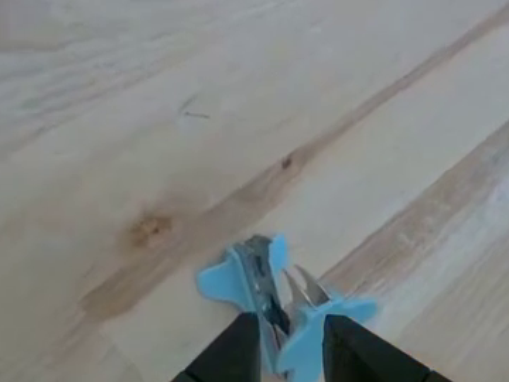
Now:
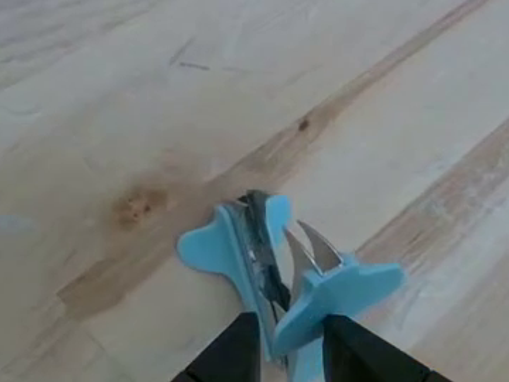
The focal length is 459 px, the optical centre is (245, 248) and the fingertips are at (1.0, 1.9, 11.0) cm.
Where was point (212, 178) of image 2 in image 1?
[210, 207]
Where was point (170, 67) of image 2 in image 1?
[178, 115]
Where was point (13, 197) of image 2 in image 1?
[46, 220]
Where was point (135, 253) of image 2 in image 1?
[145, 267]
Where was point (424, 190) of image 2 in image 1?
[389, 219]
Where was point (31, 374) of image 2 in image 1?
[57, 366]
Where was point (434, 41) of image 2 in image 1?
[400, 94]
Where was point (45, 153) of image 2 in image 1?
[75, 185]
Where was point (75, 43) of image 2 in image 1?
[104, 95]
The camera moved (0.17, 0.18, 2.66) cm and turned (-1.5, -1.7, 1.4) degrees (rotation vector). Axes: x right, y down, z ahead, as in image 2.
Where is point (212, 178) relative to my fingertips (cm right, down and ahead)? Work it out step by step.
In image 1: (210, 207)
Lens distortion: small
Without the rotation = (210, 207) rotated by (1.5, 1.7, -1.4) degrees = (222, 196)
Parallax in y = 196 - 178 = 18 px
Pixels from centre = 196 - 248 = -52 px
Depth = (focal length * move down - pixels from centre * move ahead) / parallax = (459 * 0.18 - (-52) * 2.66) / 18 = (82.62 - (-138.32)) / 18 = 220.94 / 18 = 12.3 cm
Right of the camera = (x - centre x) * depth / focal length = (212 - 245) * 12.3 / 459 = -0.9 cm
Down from the camera = (y - centre y) * depth / focal length = (178 - 248) * 12.3 / 459 = -1.9 cm
From the fingertips = (right, down, depth) - fingertips = (-0.9, -1.9, 12.3) - (1.0, 1.9, 11.0) = (-1.9, -3.8, 1.3) cm
If I closed now, would that point be between the fingertips? no
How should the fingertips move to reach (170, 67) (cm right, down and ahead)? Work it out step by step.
In image 1: (178, 115)
Lens distortion: small
Without the rotation = (178, 115) rotated by (1.5, 1.7, -1.4) degrees = (188, 104)
Parallax in y = 104 - 67 = 37 px
Pixels from centre = 104 - 248 = -144 px
Depth = (focal length * move down - pixels from centre * move ahead) / parallax = (459 * 0.18 - (-144) * 2.66) / 37 = (82.62 - (-383.04)) / 37 = 465.66 / 37 = 12.6 cm
Right of the camera = (x - centre x) * depth / focal length = (170 - 245) * 12.6 / 459 = -2.1 cm
Down from the camera = (y - centre y) * depth / focal length = (67 - 248) * 12.6 / 459 = -5.0 cm
From the fingertips = (right, down, depth) - fingertips = (-2.1, -5.0, 12.6) - (1.0, 1.9, 11.0) = (-3.1, -6.9, 1.6) cm
If I closed now, would that point be between the fingertips? no
